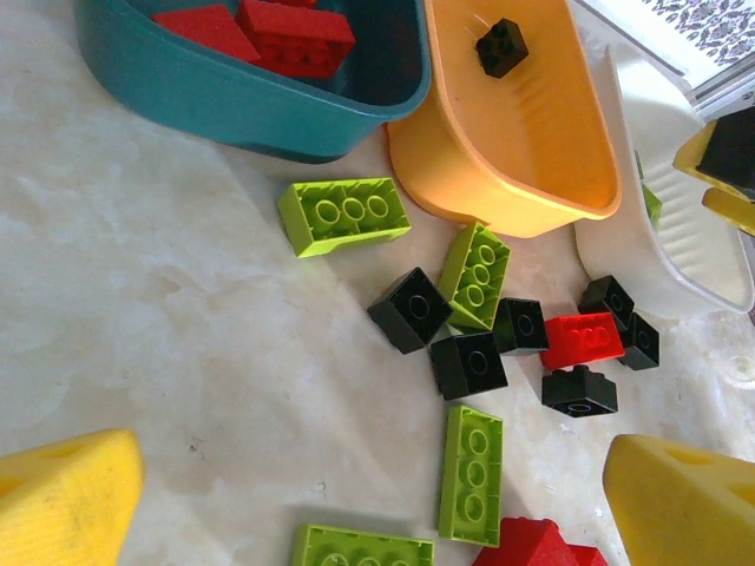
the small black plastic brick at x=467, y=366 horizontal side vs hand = right
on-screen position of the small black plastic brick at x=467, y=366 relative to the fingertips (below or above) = above
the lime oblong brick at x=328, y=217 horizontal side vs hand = left
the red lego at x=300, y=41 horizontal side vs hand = left
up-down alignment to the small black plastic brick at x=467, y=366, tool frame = down 73 mm
